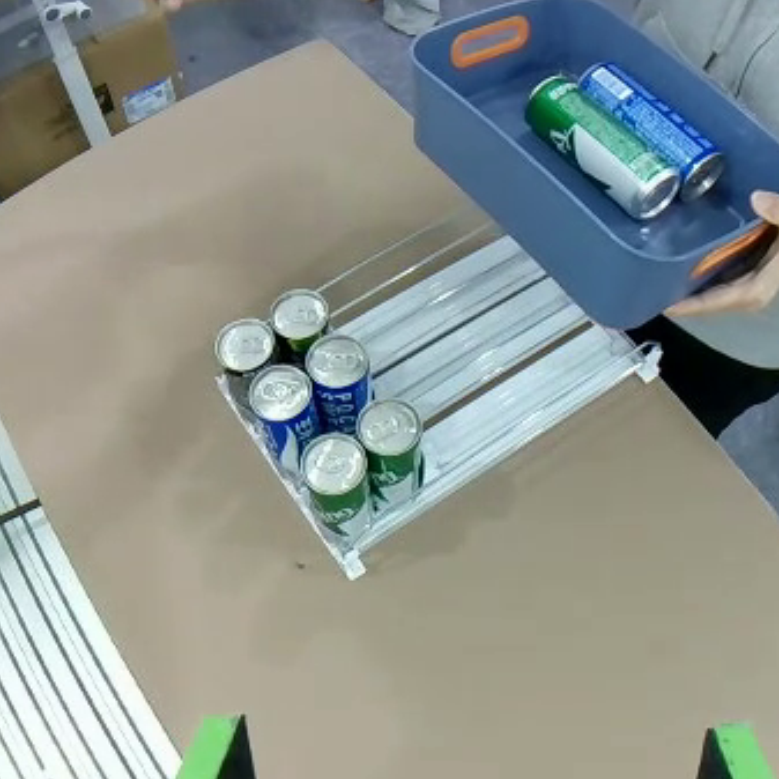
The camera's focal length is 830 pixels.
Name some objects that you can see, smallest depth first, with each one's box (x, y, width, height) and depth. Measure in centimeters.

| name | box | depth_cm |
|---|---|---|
| green soda can | [525, 76, 157, 144] | 58.7 |
| blue soda can | [580, 62, 146, 139] | 58.8 |
| green soda can | [303, 435, 69, 106] | 64.2 |
| green soda can | [356, 400, 67, 106] | 65.3 |
| blue soda can | [250, 365, 71, 111] | 65.8 |
| blue soda can | [305, 335, 65, 100] | 66.9 |
| green soda can | [215, 319, 62, 92] | 69.2 |
| green soda can | [270, 289, 61, 76] | 70.4 |

